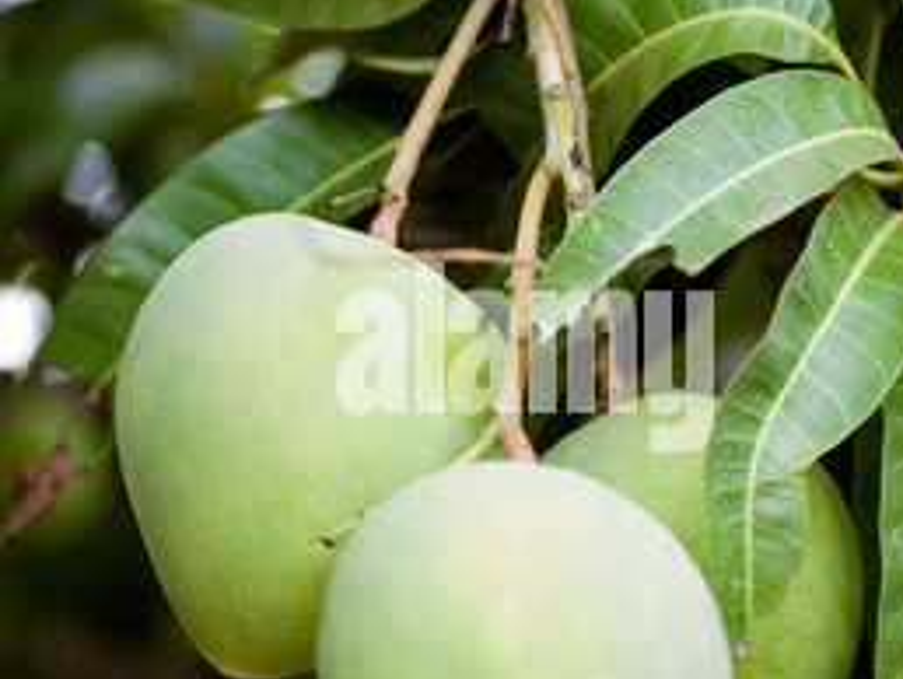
the long narrow leaf @ [810, 390] depth (from camera)	60.8 cm
the unripe mango fruit @ [778, 638] depth (from camera)	61.5 cm
